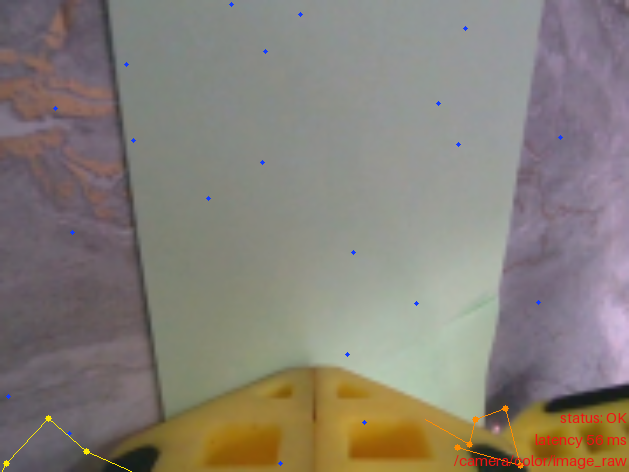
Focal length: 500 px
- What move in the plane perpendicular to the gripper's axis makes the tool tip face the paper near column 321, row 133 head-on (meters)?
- 0.002 meters right and 0.047 meters up, roughly.
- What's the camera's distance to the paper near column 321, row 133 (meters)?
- It's roughly 0.083 meters from the lens.
